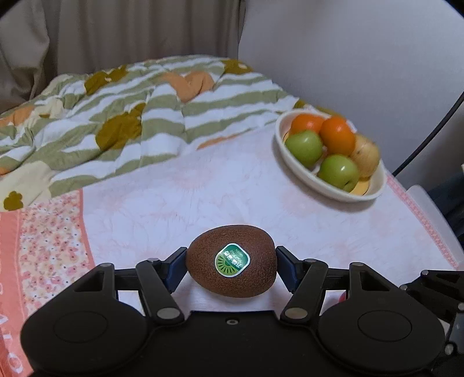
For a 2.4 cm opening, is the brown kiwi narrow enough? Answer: no
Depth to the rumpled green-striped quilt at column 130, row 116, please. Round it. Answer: 57 cm
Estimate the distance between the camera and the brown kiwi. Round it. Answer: 13 cm
